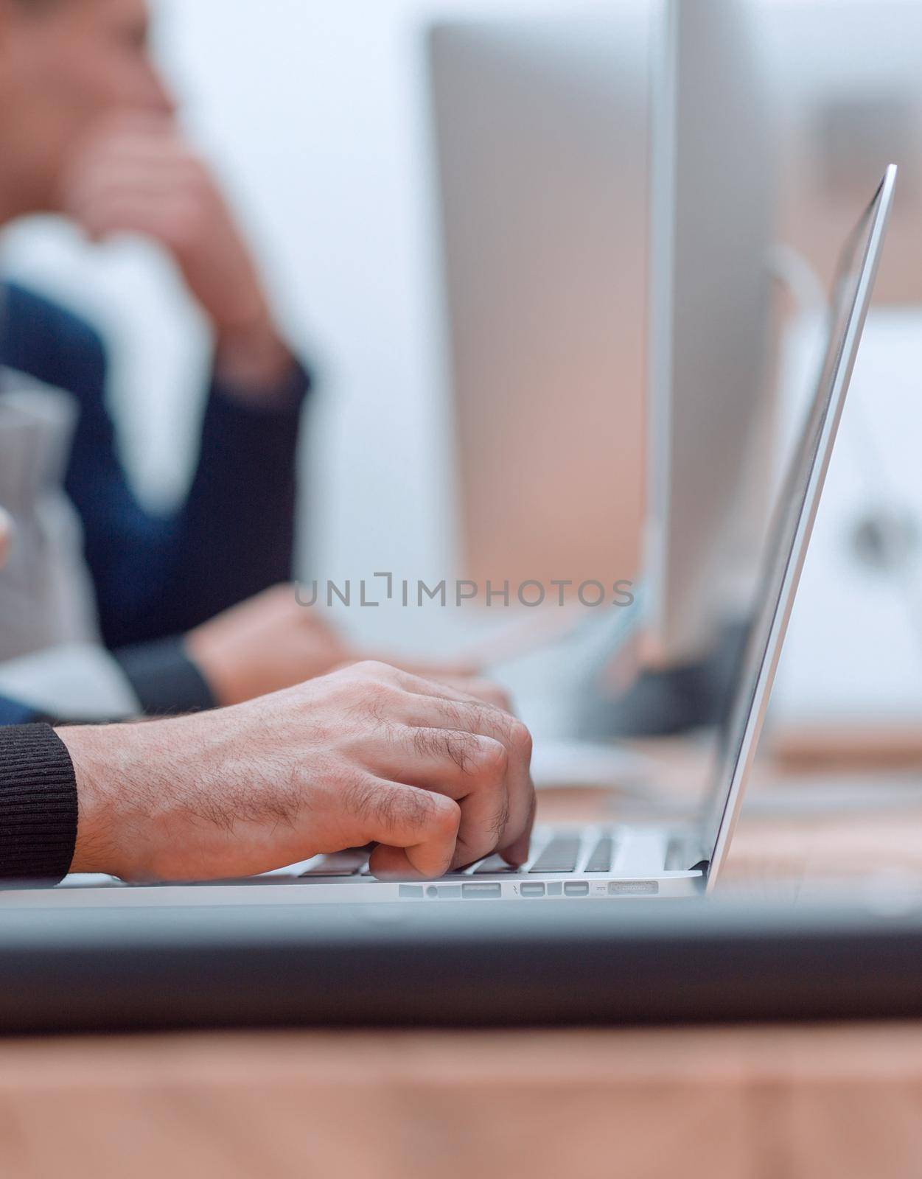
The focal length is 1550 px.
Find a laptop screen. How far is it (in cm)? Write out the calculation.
Position in the image: (792, 522)
Opposite edges: (713, 870), (892, 168)
Apparent size = √((892 - 713)² + (870 - 168)²) = 724 px
Real size ≈ 25.6 cm
Distance = focal length × real size / apparent size = 1550 × 25.6 / 724 = 54.8 cm
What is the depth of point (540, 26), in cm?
86.5
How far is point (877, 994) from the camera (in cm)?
46.6
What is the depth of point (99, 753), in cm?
51.5
